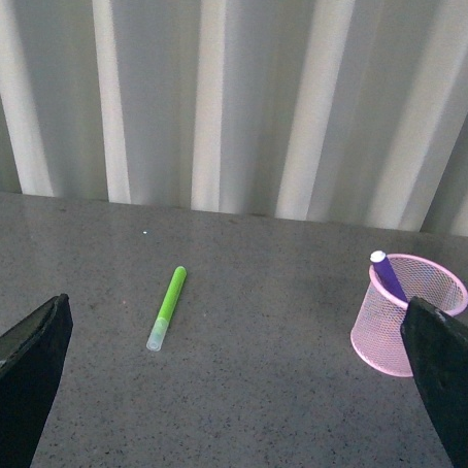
1. what's the side-to-side gap from the fingers to the green marker located at (167, 307)
Report lengths in centimeters.
left: 4.1
2. how much to move the arm left or right and up or down so it lines up with the cup located at (376, 338)
Report lengths in centimeters.
right: 17.6; down: 23.7
3. Distance from the jaw tips to the cup located at (376, 338) along the approach axis, in centimeters?
22.6
4. What's the approach-axis offset to the green marker located at (167, 307) from the fingertips, in centimeters?
29.1
